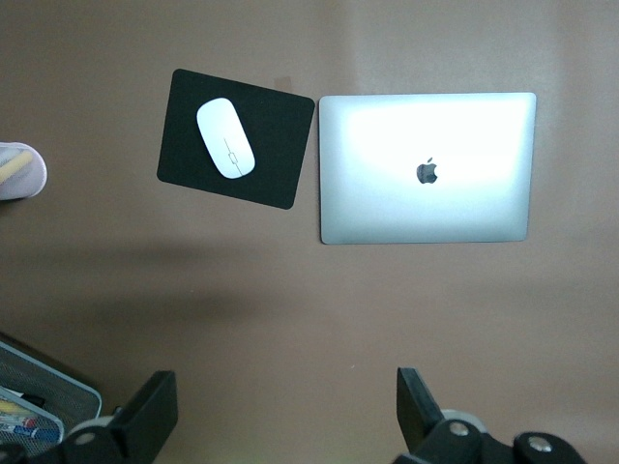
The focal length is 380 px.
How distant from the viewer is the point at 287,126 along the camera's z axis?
0.535 metres

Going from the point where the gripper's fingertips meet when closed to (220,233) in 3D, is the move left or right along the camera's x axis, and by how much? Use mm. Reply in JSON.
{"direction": "left", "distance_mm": 128}

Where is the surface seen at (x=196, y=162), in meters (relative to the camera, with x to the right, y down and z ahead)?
(-0.168, -0.107, 0.545)

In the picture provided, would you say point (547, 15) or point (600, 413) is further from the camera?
point (600, 413)

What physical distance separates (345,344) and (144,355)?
1.055 ft

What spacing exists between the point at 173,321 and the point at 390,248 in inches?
13.94

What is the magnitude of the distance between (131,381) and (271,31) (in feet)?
1.896

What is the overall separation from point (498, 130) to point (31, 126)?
0.674 metres

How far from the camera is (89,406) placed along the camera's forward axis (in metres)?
0.582

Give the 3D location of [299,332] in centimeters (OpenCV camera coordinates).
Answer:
(-2.1, 15.0, 58.5)

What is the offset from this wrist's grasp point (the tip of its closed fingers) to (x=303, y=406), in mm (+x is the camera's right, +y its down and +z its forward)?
(-5, 214, 440)

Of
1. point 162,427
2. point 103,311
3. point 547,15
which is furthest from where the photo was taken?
point 103,311

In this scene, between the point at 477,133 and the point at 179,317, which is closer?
the point at 477,133

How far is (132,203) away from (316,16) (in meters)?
0.376

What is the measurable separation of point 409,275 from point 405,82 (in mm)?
279

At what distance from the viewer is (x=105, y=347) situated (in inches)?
23.43

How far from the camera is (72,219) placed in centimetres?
56.3

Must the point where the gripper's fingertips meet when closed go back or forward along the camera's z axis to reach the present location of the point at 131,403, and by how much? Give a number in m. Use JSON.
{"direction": "back", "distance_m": 0.042}

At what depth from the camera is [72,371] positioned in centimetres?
60.3

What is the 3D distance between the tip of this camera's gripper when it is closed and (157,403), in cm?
5.6

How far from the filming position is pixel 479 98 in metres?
0.522

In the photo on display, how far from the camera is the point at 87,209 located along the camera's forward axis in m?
0.560

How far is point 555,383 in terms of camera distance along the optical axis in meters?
0.590

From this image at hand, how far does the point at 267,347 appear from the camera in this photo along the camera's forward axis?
1.935ft

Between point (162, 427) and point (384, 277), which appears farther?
point (384, 277)

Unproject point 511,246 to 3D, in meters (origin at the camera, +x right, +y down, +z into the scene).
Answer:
(0.297, 0.016, 0.556)

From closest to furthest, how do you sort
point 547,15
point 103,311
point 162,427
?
point 162,427
point 547,15
point 103,311
